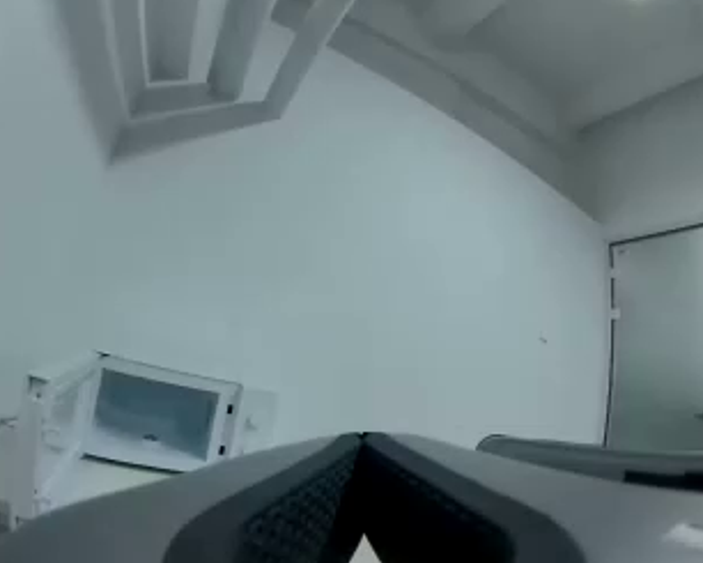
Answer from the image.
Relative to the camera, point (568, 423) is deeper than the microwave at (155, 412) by 1.05 metres.
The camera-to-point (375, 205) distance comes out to 1.51 metres.
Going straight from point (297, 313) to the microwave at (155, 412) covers 0.59 metres.
